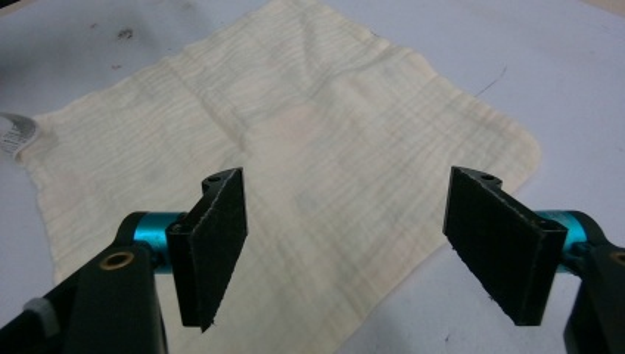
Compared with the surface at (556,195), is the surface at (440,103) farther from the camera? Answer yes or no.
yes
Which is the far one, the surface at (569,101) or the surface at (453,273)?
the surface at (569,101)
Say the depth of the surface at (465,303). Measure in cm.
around 15.7 cm
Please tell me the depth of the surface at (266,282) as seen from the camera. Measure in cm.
around 17.4 cm
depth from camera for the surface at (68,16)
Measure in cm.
around 37.2 cm
